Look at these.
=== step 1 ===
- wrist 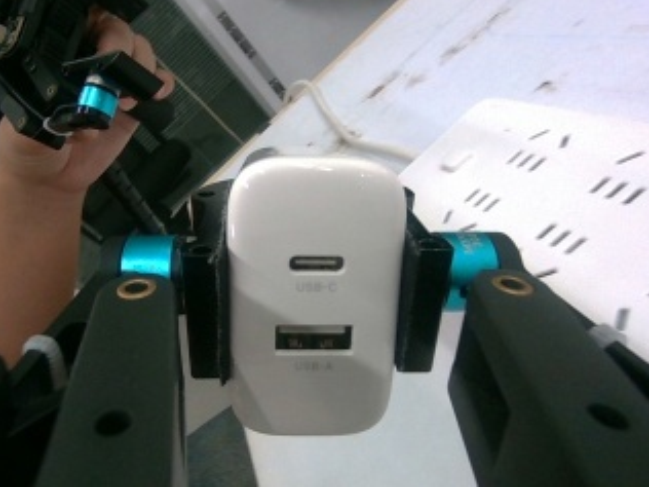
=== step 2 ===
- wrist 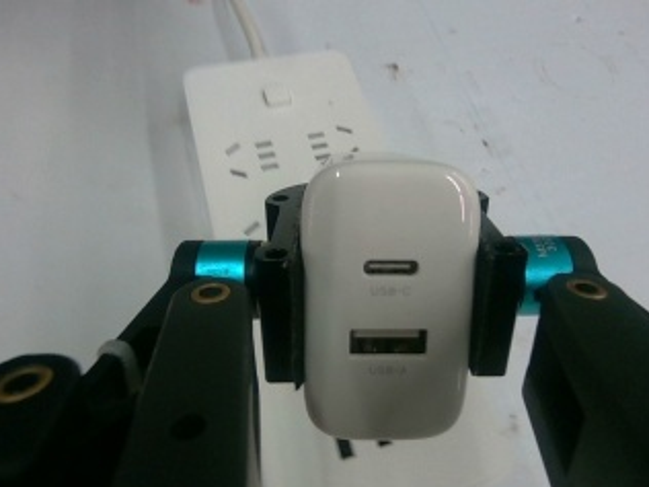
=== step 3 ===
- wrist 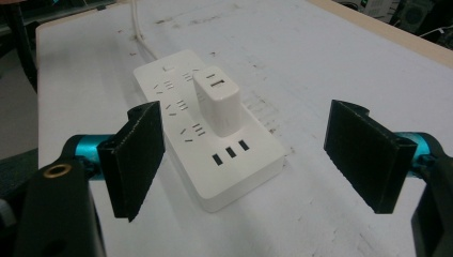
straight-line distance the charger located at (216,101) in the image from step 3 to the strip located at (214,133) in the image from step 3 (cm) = 4.6
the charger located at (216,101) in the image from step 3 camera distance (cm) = 18.9
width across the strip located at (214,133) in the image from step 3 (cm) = 7.9
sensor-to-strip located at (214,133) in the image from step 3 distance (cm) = 22.6
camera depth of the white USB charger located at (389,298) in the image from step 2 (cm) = 8.8
